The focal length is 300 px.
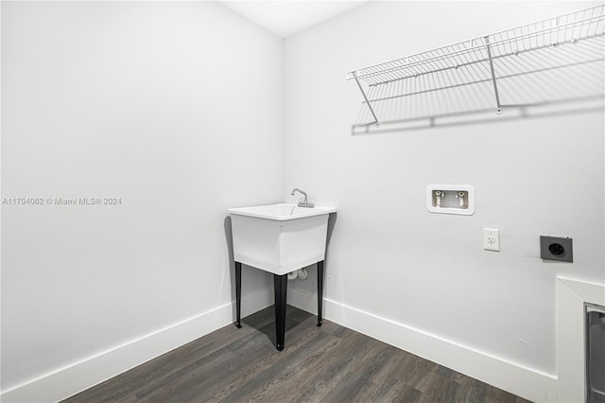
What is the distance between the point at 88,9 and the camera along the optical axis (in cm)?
145

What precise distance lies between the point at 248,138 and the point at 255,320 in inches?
52.6

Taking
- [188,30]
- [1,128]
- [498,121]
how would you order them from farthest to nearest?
[188,30] → [498,121] → [1,128]

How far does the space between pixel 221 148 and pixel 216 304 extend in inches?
42.1

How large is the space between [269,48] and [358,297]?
78.2 inches

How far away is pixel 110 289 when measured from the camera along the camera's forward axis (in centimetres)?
156

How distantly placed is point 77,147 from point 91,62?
419 mm

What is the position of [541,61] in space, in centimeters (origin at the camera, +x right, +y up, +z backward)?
(109, 64, -137)

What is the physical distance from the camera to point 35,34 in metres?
1.31

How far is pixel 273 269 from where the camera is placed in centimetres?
179

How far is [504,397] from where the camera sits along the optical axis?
143cm

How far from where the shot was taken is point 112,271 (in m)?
1.56

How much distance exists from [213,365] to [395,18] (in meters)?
2.28

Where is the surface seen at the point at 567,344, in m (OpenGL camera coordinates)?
(1.17, -0.63, -1.33)

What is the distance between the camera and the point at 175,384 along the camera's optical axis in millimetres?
1510

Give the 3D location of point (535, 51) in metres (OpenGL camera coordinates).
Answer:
(1.07, 0.69, -1.39)

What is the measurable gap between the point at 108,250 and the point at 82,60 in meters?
0.93

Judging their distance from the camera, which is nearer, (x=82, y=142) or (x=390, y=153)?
(x=82, y=142)

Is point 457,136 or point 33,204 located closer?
point 33,204

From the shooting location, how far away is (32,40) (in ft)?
4.29

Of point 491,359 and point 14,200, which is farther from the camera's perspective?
point 491,359

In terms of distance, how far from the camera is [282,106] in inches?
97.3

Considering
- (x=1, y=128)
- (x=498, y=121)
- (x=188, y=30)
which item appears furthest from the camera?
(x=188, y=30)
